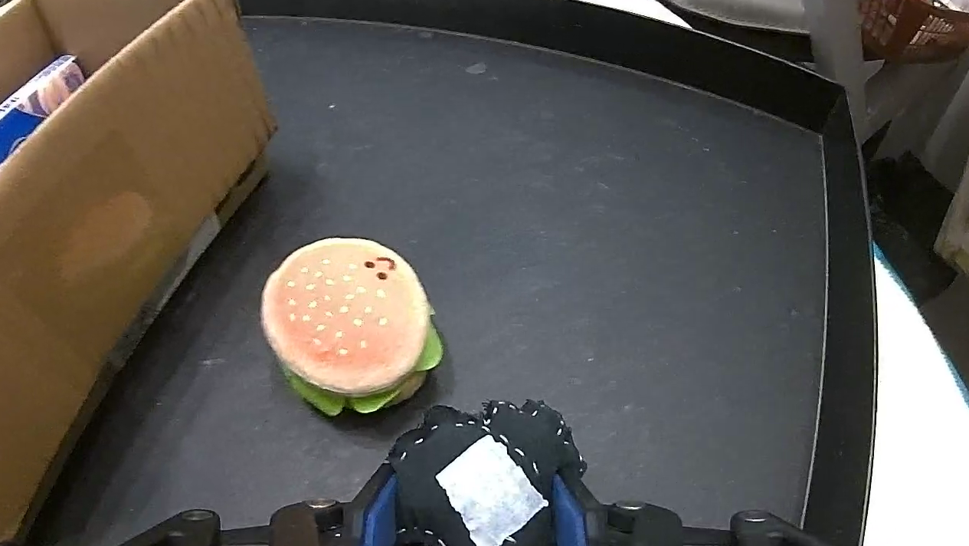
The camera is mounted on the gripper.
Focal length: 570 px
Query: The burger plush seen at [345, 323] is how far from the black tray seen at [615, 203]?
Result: 126 millimetres.
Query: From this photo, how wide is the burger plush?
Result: 49 millimetres.
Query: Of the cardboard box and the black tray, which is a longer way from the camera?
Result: The black tray.
